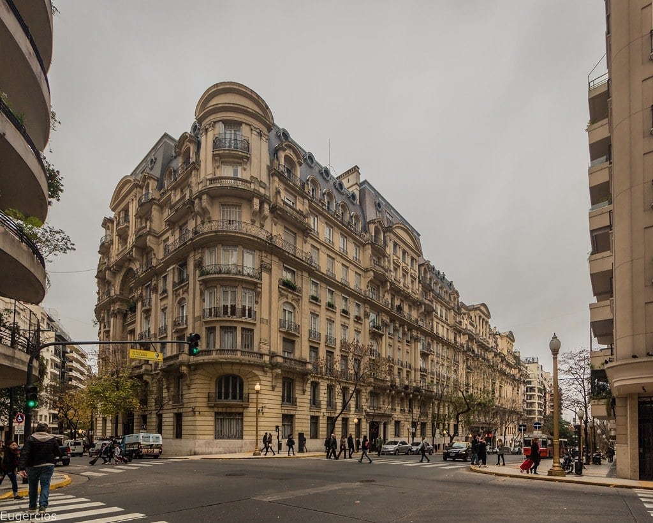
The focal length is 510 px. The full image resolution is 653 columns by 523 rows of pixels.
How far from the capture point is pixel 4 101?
41.9 ft

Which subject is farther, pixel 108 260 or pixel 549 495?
pixel 108 260

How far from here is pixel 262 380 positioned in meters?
40.1

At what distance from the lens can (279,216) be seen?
4497 centimetres

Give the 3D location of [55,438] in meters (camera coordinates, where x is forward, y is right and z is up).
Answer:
(10.30, -5.49, -3.59)

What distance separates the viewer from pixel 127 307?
5775 centimetres

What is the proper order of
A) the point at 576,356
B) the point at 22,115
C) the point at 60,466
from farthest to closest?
the point at 576,356 > the point at 60,466 > the point at 22,115

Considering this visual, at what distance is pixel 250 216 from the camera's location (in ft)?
139

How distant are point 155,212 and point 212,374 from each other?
19.5 meters

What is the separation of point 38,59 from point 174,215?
103 feet

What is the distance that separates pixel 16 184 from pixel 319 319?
1418 inches

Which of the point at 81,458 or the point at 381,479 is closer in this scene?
the point at 381,479

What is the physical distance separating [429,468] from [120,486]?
1577 centimetres

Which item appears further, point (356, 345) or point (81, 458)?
point (356, 345)

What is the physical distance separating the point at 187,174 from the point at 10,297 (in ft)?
95.8

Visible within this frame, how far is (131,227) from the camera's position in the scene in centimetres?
5547

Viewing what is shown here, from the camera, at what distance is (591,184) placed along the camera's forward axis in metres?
29.2

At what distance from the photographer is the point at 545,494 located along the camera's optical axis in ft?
50.4

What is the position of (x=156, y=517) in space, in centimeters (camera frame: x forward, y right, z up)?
(1086, -364, -547)

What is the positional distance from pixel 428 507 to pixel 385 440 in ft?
156

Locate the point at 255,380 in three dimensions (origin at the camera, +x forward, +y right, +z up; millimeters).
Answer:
(39781, -5576, -9351)

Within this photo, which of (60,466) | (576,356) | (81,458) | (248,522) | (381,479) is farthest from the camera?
(576,356)

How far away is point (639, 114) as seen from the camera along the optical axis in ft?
73.6
